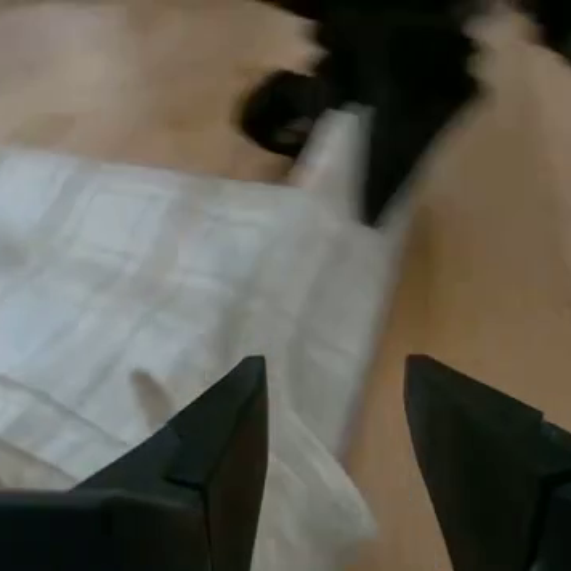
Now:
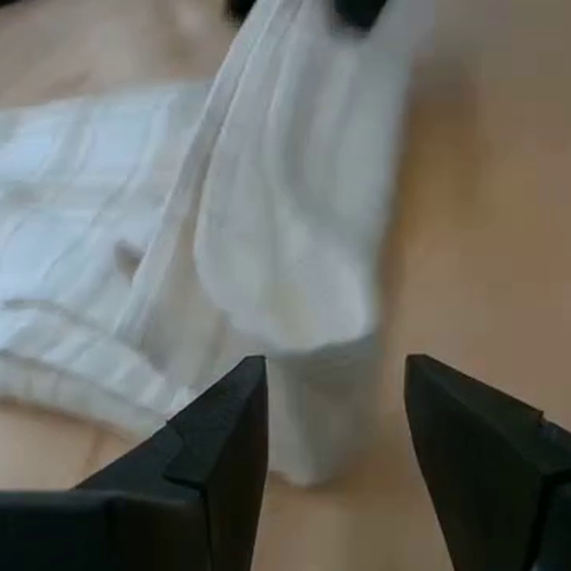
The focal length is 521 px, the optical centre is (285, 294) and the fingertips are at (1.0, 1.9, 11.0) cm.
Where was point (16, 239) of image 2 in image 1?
[4, 306]
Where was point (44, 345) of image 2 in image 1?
[38, 439]
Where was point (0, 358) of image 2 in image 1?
out of view
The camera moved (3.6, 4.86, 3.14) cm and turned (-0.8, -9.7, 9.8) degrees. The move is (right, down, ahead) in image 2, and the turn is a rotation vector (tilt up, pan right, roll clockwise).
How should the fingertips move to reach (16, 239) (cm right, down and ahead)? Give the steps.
In image 1: (4, 306)
Lens distortion: small
Corrected for the turn = (4, 306) rotated by (0.8, 9.7, -9.8) degrees = (114, 335)
Parallax in x = 114 − 16 = 98 px
Pixels from centre = 114 − 285 = -171 px
Depth = (focal length × move right − pixels from centre × move ahead) ÷ parallax = (521 × 3.6 − (-171) × 3.14) ÷ 98 = (1875.6 − (-536.94)) ÷ 98 = 2412.54 ÷ 98 = 24.6 cm
Right of the camera = (x − centre x) × depth ÷ focal length = (16 − 285) × 24.6 ÷ 521 = -12.7 cm
Down from the camera = (y − centre y) × depth ÷ focal length = (239 − 294) × 24.6 ÷ 521 = -2.6 cm
From the fingertips = (right, down, depth) − fingertips = (-12.7, -2.6, 24.6) − (1.0, 1.9, 11.0) = (-13.7, -4.5, 13.6) cm
Is that point where the fingertips would close? no
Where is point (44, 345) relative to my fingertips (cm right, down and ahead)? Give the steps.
In image 1: (38, 439)
Lens distortion: small
Corrected for the turn = (38, 439) rotated by (0.8, 9.7, -9.8) degrees = (164, 453)
Parallax in x = 164 − 44 = 120 px
Pixels from centre = 164 − 285 = -121 px
Depth = (focal length × move right − pixels from centre × move ahead) ÷ parallax = (521 × 3.6 − (-121) × 3.14) ÷ 120 = (1875.6 − (-379.94)) ÷ 120 = 2255.54 ÷ 120 = 18.8 cm
Right of the camera = (x − centre x) × depth ÷ focal length = (44 − 285) × 18.8 ÷ 521 = -8.7 cm
Down from the camera = (y − centre y) × depth ÷ focal length = (345 − 294) × 18.8 ÷ 521 = 1.8 cm
From the fingertips = (right, down, depth) − fingertips = (-8.7, 1.8, 18.8) − (1.0, 1.9, 11.0) = (-9.7, -0.1, 7.8) cm
Is that point where the fingertips would close? no
